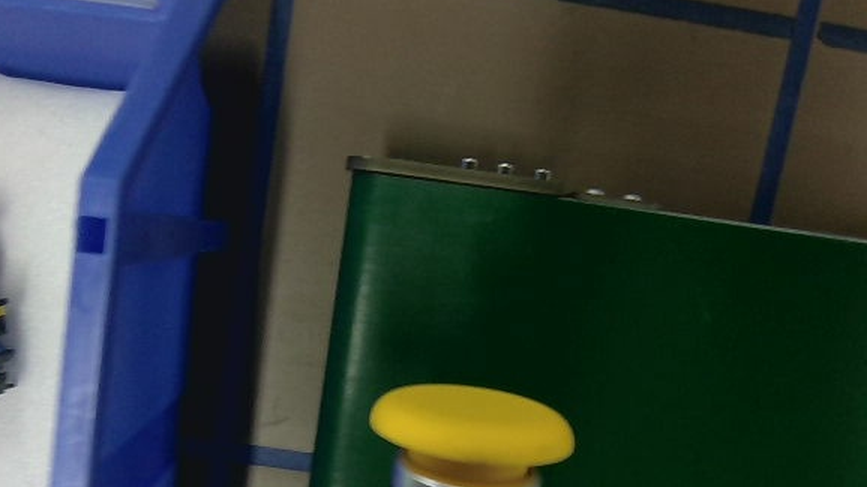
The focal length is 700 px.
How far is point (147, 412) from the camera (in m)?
0.279
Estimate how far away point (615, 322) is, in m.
0.259
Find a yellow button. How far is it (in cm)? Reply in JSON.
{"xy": [444, 421], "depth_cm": 13.5}
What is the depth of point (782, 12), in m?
0.311
